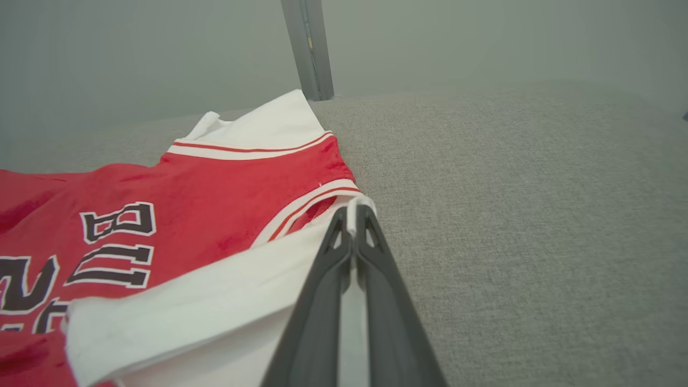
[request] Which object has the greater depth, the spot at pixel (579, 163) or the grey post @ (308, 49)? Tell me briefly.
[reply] The grey post @ (308, 49) is more distant.
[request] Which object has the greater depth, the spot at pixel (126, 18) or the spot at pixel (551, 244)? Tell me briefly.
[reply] The spot at pixel (126, 18) is more distant.
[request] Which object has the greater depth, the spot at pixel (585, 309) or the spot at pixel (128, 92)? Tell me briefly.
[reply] The spot at pixel (128, 92) is more distant.
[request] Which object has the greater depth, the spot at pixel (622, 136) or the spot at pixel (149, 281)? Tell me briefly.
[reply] The spot at pixel (622, 136) is more distant.
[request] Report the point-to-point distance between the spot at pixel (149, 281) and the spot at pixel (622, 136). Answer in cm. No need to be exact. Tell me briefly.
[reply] approx 40cm
